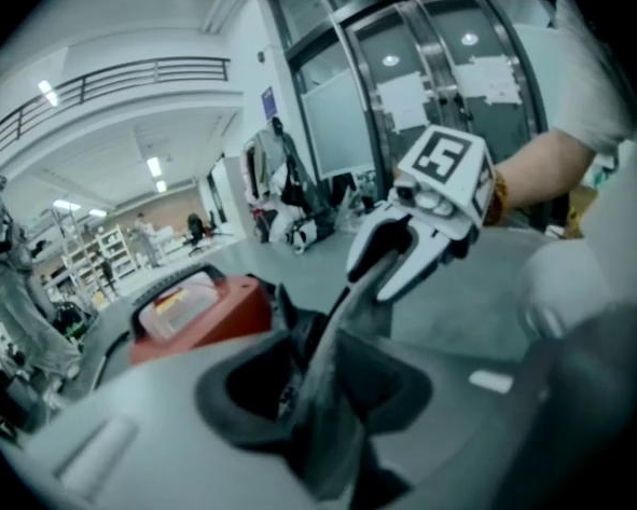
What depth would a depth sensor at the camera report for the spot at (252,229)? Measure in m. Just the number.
2.91
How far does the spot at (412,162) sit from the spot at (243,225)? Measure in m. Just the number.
3.10
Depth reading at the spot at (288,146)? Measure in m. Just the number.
1.72
